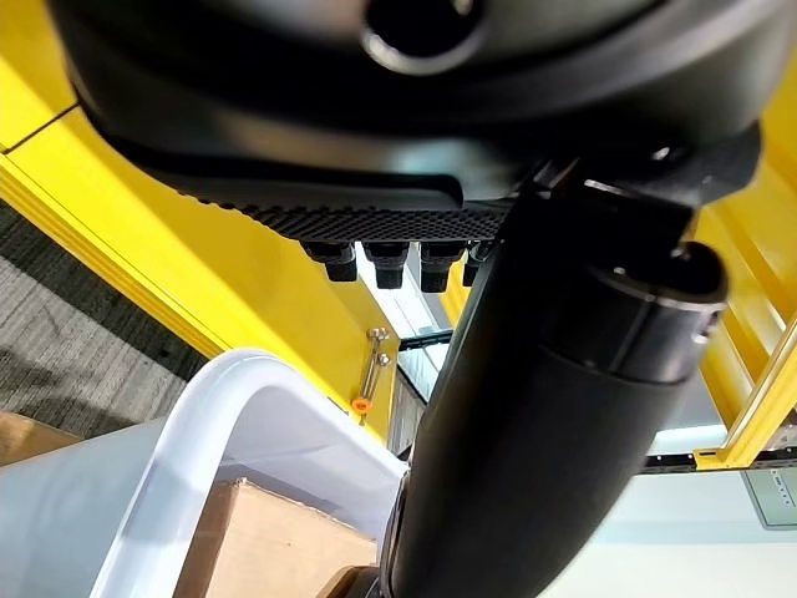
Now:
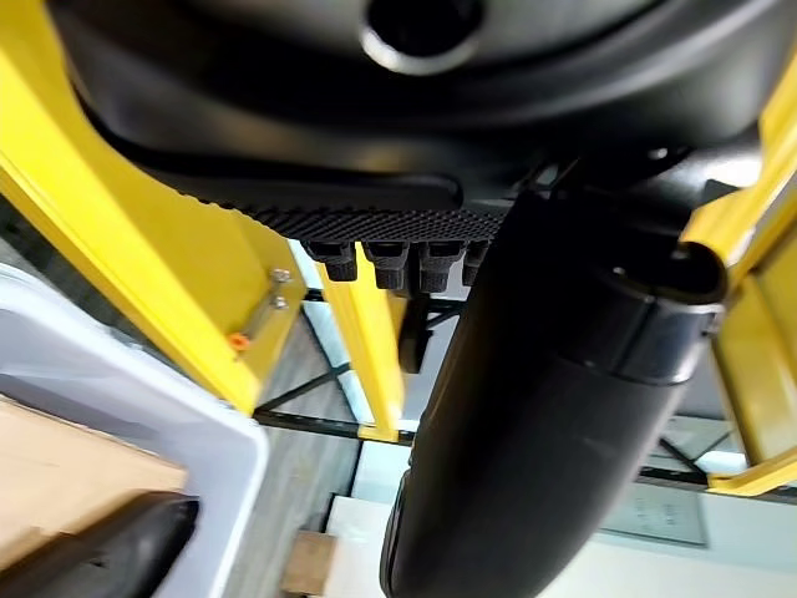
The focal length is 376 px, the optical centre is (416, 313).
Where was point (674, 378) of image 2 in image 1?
on the gripper
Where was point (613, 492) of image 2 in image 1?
on the gripper
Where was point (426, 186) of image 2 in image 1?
on the gripper
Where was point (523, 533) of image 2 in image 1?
on the gripper
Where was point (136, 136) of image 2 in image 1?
on the gripper
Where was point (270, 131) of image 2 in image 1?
on the gripper
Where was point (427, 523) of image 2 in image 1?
on the gripper
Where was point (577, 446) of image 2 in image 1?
on the gripper
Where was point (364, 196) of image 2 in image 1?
on the gripper
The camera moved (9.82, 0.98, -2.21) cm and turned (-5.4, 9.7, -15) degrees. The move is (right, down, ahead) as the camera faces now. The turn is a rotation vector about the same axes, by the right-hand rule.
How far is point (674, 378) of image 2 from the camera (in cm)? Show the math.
In image 1: it moves with the camera, so can't triangulate
Depth by eye ≈ 5.7 cm
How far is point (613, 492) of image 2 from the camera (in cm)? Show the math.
In image 1: it moves with the camera, so can't triangulate
Depth by eye ≈ 6.7 cm
